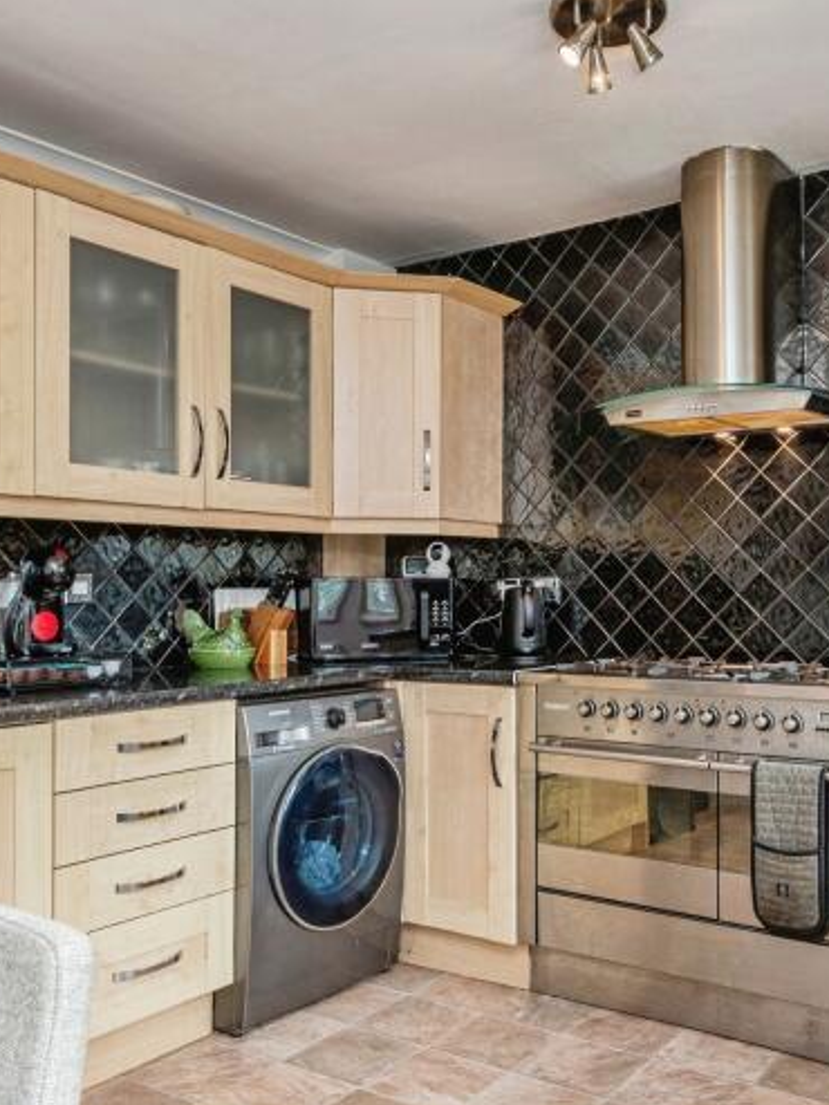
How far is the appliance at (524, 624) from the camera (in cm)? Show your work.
Edge pixels: (524, 578), (524, 661)
True span ≈ 26.5 cm
Span in the image = 661 − 578 = 83 px
Focal length ≈ 1020 px
Depth = focal length × true span / span in the image = 1020 × 26.5 / 83 = 325.7 cm
